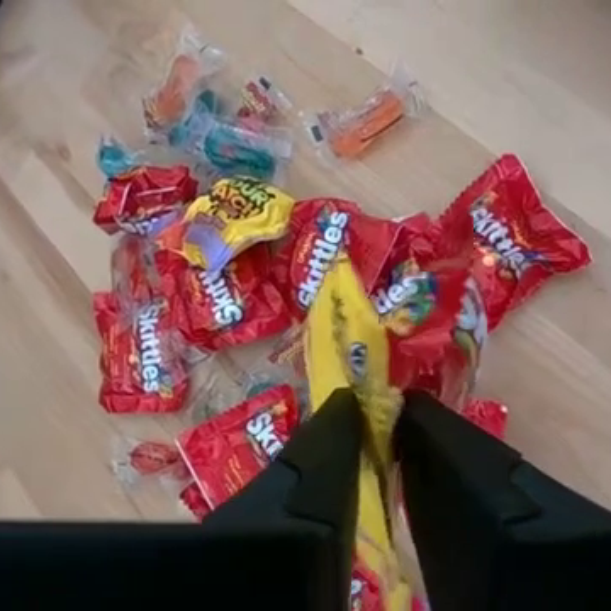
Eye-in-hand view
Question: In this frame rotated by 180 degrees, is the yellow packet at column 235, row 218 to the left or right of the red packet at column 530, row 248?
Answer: right

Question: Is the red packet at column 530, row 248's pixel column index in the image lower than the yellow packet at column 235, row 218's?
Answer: no

